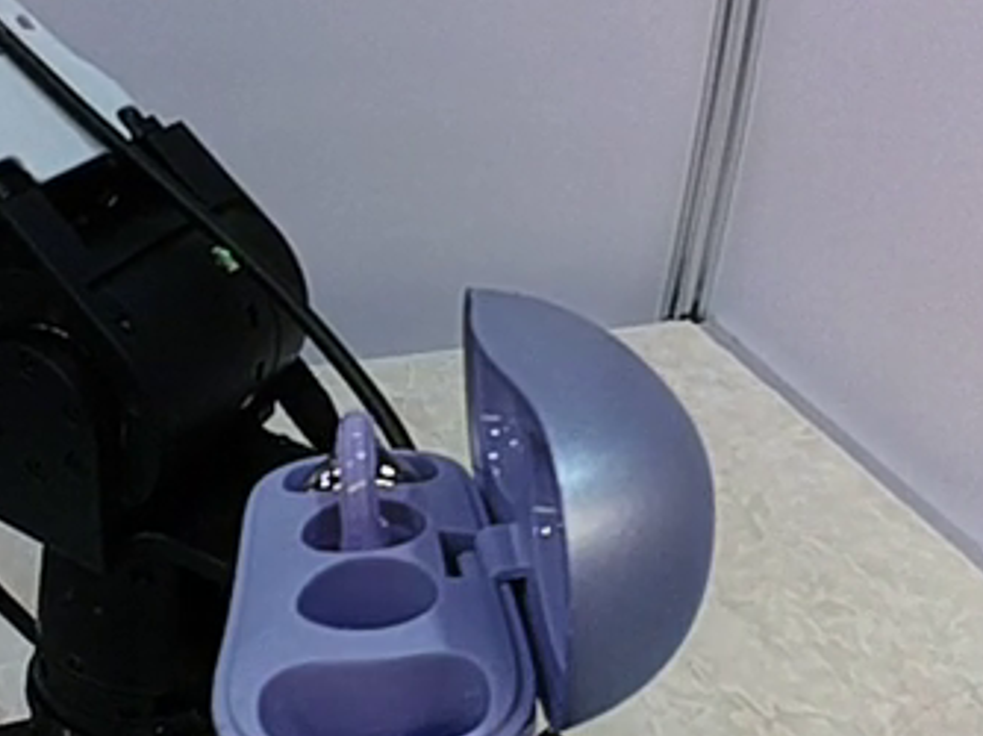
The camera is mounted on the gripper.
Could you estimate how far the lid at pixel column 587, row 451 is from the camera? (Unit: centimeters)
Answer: ~8.9 centimeters
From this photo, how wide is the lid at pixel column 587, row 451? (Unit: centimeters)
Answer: ~2.2 centimeters
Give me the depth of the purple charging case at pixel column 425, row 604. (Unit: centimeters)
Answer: ~9.1 centimeters
